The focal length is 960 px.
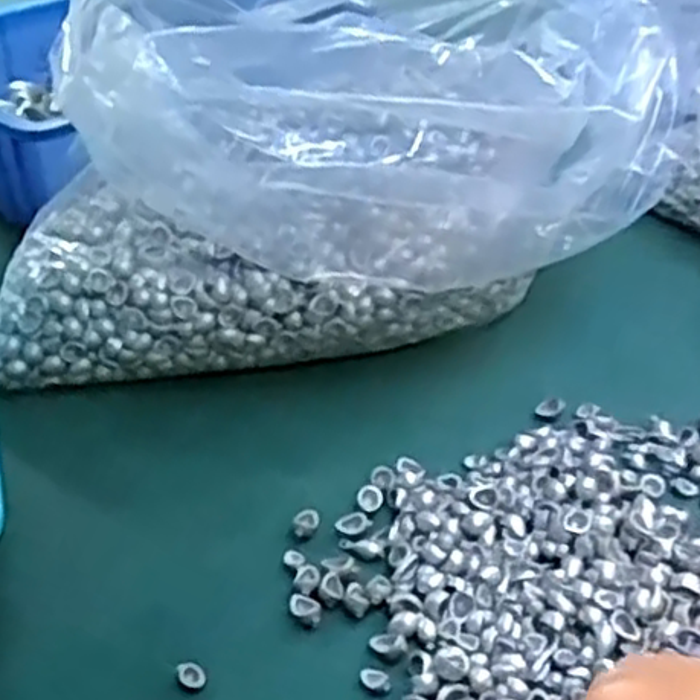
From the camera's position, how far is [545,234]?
45.0 centimetres

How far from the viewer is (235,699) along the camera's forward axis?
326 mm

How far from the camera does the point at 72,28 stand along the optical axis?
1.450 feet

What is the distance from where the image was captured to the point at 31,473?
411 mm

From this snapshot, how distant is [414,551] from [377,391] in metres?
0.108

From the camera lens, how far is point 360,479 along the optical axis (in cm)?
41.4

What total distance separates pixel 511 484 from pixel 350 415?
86 mm

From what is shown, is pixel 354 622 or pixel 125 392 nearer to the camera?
pixel 354 622

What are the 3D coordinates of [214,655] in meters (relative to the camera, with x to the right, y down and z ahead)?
(-0.049, 0.110, 0.340)

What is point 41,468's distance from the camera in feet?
1.360

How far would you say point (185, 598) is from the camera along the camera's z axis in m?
0.360

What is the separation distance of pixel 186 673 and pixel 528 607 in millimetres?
127

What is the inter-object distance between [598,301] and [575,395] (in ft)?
0.306

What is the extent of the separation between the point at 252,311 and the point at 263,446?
0.064 meters

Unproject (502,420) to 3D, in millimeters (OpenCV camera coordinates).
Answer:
(71, 33, 451)

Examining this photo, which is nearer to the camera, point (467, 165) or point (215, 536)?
point (215, 536)

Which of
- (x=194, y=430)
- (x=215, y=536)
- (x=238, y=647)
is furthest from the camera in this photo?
(x=194, y=430)

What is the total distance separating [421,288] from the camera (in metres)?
0.450

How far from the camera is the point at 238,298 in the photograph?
0.451 meters

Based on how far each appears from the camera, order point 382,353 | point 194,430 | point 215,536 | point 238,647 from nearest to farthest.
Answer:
point 238,647
point 215,536
point 194,430
point 382,353

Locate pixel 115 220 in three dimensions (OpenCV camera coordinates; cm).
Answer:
(-11.9, -6.5, 48.6)

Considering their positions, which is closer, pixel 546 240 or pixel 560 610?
pixel 560 610

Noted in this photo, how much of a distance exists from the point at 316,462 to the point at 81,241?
162 millimetres
